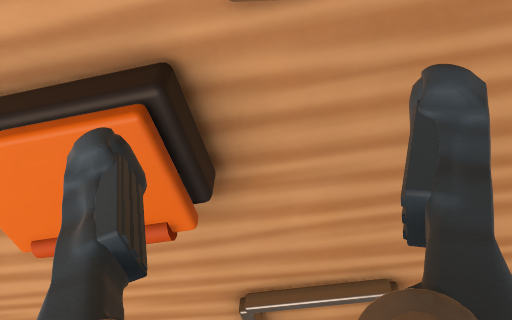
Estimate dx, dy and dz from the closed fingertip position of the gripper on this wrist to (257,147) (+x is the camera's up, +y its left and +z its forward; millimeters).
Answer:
(0, 2, 160)

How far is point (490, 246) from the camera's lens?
0.236ft

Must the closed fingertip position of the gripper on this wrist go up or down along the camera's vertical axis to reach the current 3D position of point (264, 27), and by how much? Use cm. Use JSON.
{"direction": "up", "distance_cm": 5.9}

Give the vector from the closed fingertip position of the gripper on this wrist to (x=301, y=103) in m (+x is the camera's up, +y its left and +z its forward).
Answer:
(0.024, -0.023, 0.137)

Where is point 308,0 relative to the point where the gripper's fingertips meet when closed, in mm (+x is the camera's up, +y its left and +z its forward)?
(69, -23, 98)

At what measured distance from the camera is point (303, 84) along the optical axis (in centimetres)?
25.2

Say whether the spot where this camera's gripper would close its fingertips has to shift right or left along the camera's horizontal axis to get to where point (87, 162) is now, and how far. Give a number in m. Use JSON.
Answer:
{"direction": "left", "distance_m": 0.045}

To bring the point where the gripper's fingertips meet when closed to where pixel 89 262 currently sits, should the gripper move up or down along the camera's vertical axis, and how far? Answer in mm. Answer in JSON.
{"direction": "down", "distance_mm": 29}

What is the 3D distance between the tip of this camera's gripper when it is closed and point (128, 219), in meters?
0.043

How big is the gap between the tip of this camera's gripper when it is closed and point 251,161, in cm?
16.8

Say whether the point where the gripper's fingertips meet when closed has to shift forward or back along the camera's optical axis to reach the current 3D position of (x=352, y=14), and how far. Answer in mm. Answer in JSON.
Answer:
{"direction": "forward", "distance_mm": 102}

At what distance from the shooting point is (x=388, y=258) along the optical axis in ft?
1.146

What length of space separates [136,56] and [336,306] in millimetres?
272

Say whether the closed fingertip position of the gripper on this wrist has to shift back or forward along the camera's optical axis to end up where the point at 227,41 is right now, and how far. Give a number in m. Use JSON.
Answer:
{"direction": "forward", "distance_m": 0.114}

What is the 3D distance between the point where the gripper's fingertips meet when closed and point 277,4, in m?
0.121

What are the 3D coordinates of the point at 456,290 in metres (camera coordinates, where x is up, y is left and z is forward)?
(-0.019, -0.030, 0.068)

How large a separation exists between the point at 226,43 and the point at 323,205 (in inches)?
5.30

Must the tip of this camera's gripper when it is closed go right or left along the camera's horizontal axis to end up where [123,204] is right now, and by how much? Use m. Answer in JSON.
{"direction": "left", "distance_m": 0.033}

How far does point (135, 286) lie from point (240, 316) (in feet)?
0.322

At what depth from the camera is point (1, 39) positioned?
0.793 ft
